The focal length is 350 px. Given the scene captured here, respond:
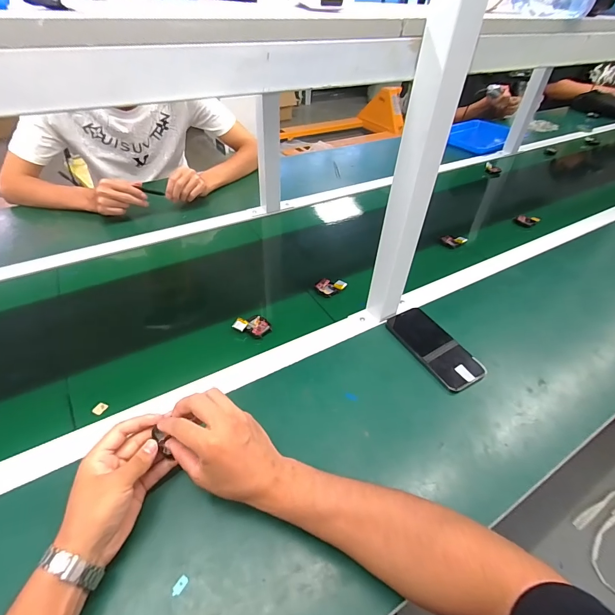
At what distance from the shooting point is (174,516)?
0.39m

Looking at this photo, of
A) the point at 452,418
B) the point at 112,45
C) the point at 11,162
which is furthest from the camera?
the point at 11,162

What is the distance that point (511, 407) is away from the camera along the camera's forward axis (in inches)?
19.69

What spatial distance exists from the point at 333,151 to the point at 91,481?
1.13m

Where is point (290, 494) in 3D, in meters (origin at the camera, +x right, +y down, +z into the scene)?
(-0.017, 0.181, 0.349)

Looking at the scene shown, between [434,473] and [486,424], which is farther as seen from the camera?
[486,424]

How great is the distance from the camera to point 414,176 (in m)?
0.44

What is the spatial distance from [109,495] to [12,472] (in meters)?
0.18

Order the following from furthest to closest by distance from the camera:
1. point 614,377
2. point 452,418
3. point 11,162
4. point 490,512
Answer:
point 11,162 → point 614,377 → point 452,418 → point 490,512

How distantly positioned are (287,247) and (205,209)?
9.44 inches

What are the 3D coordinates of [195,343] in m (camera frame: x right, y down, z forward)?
(-0.178, 0.056, 0.553)

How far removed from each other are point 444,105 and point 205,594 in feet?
1.84

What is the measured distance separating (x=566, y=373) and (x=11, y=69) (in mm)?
698

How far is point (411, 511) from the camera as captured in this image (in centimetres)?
34.3

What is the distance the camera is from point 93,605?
0.33m

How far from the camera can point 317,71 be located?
1.077 feet

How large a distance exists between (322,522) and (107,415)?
0.32 metres

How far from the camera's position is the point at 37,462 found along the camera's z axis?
424mm

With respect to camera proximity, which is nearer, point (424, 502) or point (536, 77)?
point (424, 502)

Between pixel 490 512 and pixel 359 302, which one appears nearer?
pixel 490 512

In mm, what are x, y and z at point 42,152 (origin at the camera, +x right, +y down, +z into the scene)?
(-646, -379, 830)

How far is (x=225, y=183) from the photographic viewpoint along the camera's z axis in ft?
3.14

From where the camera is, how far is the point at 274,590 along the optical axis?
1.140 ft
